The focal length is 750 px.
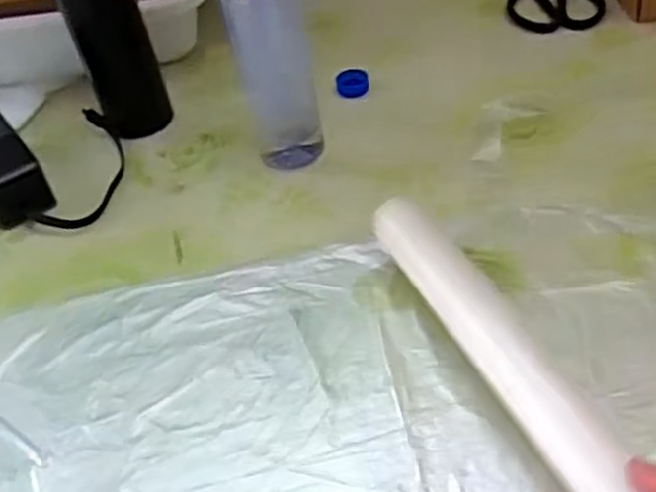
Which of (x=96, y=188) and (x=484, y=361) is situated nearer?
(x=484, y=361)

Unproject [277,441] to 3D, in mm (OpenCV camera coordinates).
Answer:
(-32, 122, 469)

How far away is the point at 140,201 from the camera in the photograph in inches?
25.48

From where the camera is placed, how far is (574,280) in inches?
20.47

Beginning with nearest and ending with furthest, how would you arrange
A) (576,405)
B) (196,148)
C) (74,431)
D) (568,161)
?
(576,405) < (74,431) < (568,161) < (196,148)

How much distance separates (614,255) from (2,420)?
43.5 centimetres

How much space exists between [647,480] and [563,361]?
0.440ft

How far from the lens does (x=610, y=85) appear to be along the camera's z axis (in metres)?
0.668

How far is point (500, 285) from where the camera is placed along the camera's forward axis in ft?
1.719

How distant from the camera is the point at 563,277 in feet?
1.714

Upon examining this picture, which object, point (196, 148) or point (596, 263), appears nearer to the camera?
point (596, 263)

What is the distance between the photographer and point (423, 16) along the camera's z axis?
77.5cm

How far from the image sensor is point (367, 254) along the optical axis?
0.566 m

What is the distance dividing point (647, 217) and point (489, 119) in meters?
0.171

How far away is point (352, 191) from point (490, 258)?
13.9cm

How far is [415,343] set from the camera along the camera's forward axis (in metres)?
0.506

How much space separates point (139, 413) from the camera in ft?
1.628

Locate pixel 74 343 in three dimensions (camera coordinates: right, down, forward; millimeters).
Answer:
(-182, 70, 548)

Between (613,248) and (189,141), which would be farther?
(189,141)

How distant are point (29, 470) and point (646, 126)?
1.757 ft

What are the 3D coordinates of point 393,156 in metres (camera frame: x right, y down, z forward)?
(0.058, -0.078, 0.651)

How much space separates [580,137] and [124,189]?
394 millimetres

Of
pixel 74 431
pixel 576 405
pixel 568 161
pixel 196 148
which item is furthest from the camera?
pixel 196 148
